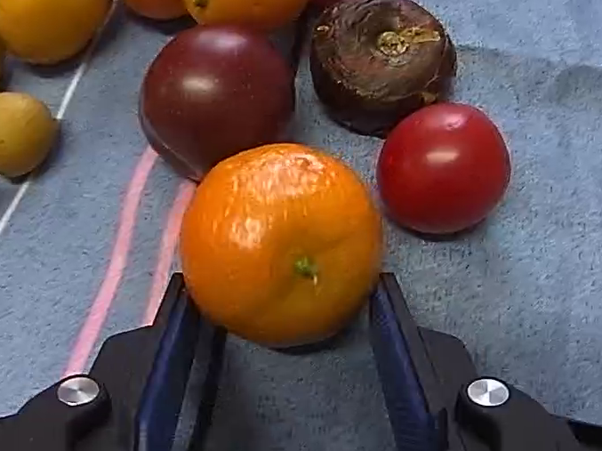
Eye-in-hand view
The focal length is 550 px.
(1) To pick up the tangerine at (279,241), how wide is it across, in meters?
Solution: Roughly 0.04 m.
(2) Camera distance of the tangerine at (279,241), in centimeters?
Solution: Roughly 10 cm from the viewpoint.
